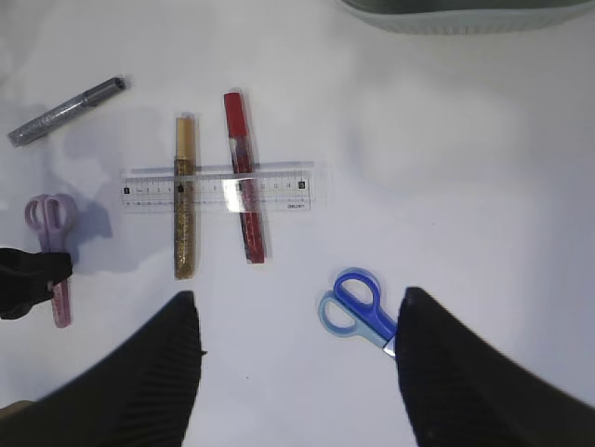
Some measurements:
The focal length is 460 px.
To center the gripper on the purple scissors at (x=50, y=214), go left or right? left
left or right for the blue scissors at (x=373, y=325) right
How much does the wrist need to advance for the fingertips to be even with the purple scissors at (x=50, y=214), in centimeters? 28.7
How far must I translate sideways so my jaws align with the silver glue pen, in centimeters? Use signs: + is left. 16.8
Robot, how far up or down in your own frame do you need to shift to line up with the blue scissors at (x=373, y=325), in centimeters? Use signs: + is down. 14.2
